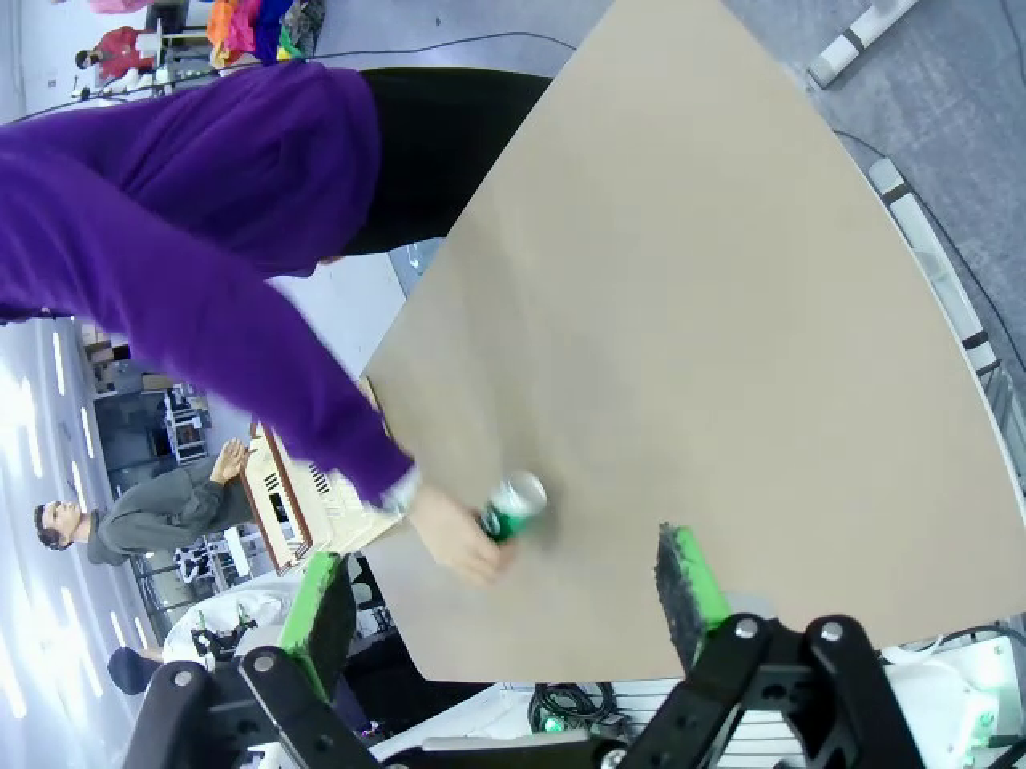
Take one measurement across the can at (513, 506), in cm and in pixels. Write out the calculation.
True size: about 5.1 cm
Edges: (497, 490), (528, 521)
Size in the image = sqrt((528 - 497)^2 + (521 - 490)^2) = 44 px
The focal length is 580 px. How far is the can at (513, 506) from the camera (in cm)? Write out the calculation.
Depth = focal length * true size / size in the image = 580 * 5.1 / 44 = 67.2 cm
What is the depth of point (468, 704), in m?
2.137
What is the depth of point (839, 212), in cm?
34.9
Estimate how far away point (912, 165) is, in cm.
87.4
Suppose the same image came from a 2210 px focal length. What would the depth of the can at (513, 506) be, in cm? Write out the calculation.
Depth = focal length * true size / size in the image = 2210 * 5.1 / 44 = 256.2 cm
